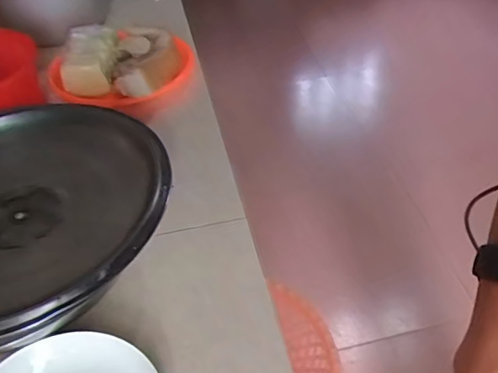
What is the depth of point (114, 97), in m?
0.72
